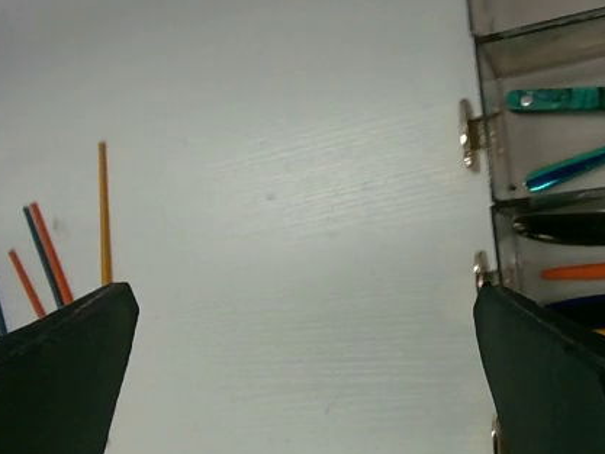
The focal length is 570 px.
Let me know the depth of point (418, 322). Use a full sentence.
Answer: The distance between the lens and point (418, 322) is 335 mm.
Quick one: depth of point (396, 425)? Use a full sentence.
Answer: Point (396, 425) lies at roughly 338 mm from the camera.
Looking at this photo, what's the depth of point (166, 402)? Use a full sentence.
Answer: Relative to the camera, point (166, 402) sits at a depth of 413 mm.
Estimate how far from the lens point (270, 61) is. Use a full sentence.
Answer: Point (270, 61) sits 389 mm from the camera.
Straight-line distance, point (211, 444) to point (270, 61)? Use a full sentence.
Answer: distance from point (211, 444) to point (270, 61) is roughly 266 mm
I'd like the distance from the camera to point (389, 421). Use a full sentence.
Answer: The camera sees point (389, 421) at a depth of 340 mm.
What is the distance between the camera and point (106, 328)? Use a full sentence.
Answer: Relative to the camera, point (106, 328) sits at a depth of 130 mm.
